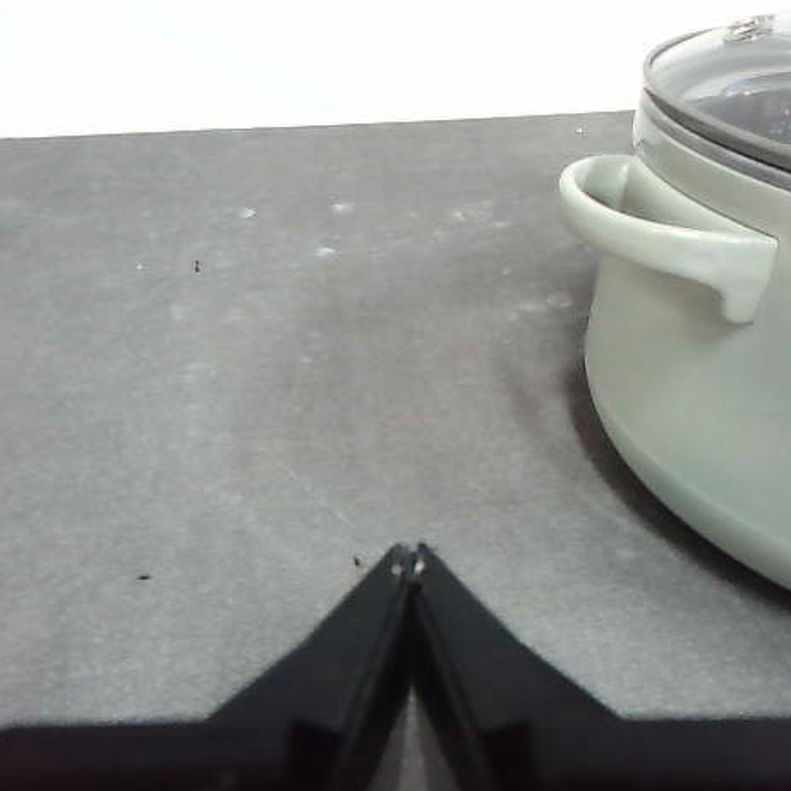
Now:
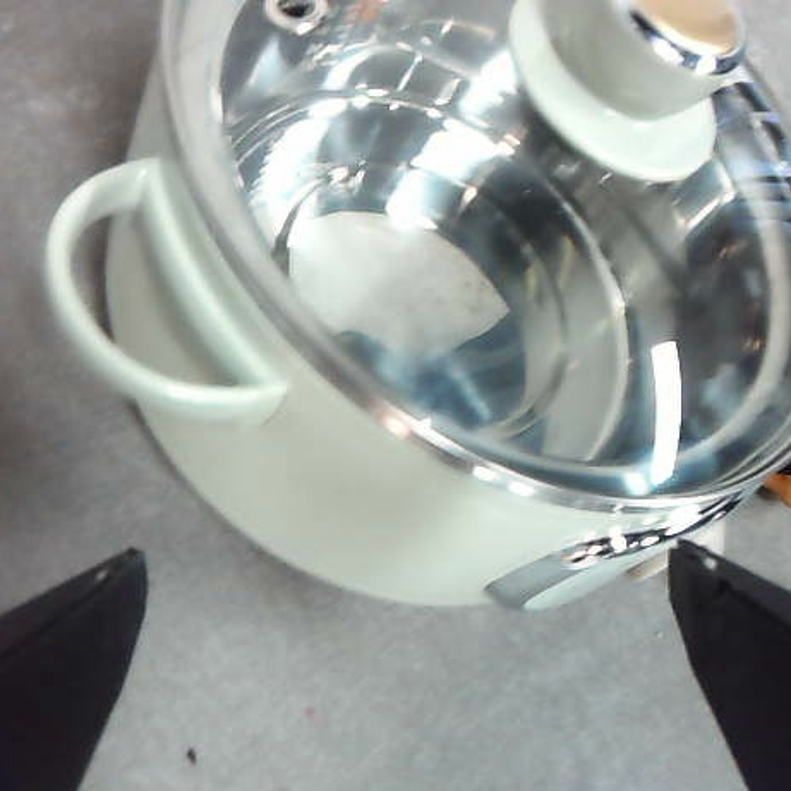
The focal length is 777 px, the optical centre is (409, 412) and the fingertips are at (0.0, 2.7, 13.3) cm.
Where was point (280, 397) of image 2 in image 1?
[771, 259]
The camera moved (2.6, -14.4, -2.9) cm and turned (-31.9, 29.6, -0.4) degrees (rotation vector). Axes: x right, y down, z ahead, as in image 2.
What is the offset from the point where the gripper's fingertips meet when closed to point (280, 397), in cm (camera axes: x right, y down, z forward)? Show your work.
Same point in image 1: (771, 259)
Lens distortion: small
With the camera's turn undone = (771, 259) rotated by (31.9, -29.6, 0.4) degrees = (380, -264)
Disparity in y = -264 - 397 = -661 px
Pixels from centre = -264 - 412 = -676 px
Depth = (focal length × move down - pixels from centre × move ahead) / disparity = (777 × (-14.4) - (-676) × (-2.9)) / (-661) = (-11188.8 - 1960.4) / (-661) = -13149.2 / (-661) = 19.9 cm
Right of the camera = (x - centre x) × depth / focal length = (280 - 409) × 19.9 / 777 = -3.3 cm
Down from the camera = (y - centre y) × depth / focal length = (397 - 412) × 19.9 / 777 = -0.4 cm
Offset = (right, down, depth) - fingertips = (-3.3, -0.4, 19.9) - (0.0, 2.7, 13.3) = (-3.3, -3.1, 6.6) cm
Between the fingers? no
